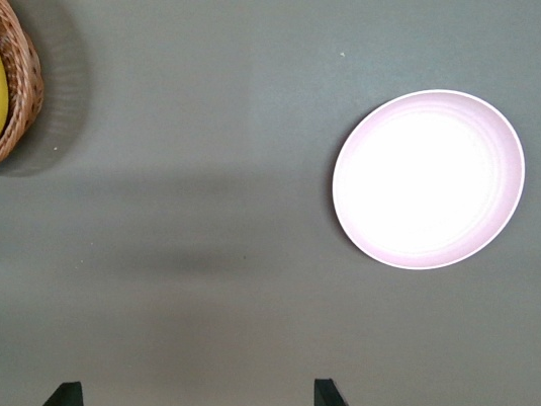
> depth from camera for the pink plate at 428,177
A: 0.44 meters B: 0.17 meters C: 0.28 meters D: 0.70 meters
A: 0.44 meters
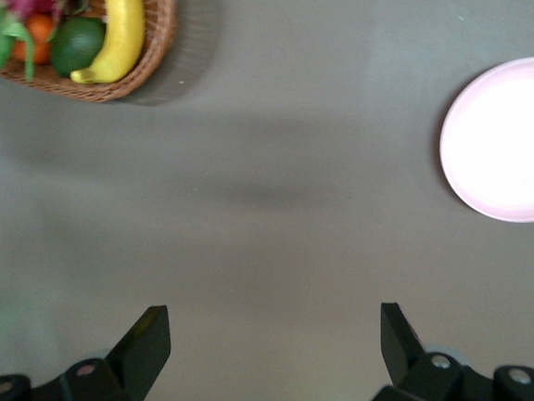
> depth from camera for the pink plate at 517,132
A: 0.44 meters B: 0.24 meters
A: 0.44 meters
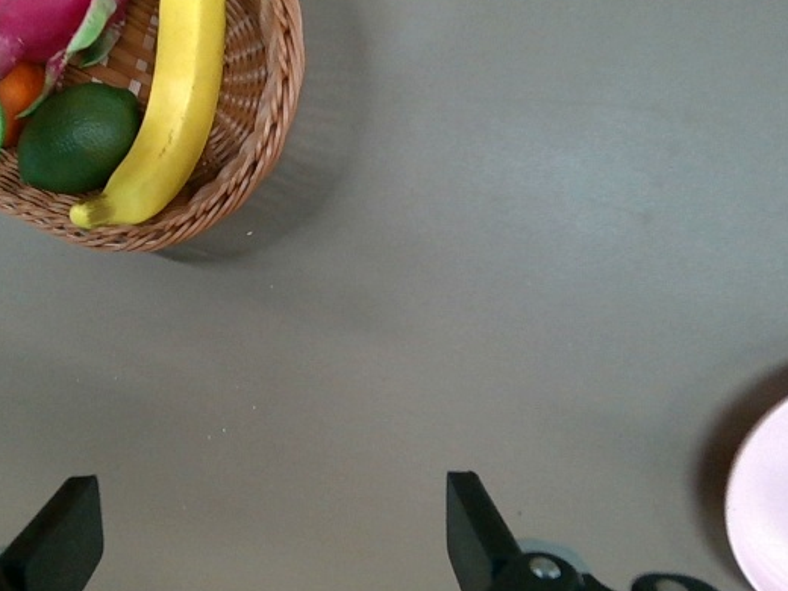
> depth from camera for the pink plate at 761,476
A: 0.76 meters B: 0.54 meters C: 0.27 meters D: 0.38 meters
D: 0.38 meters
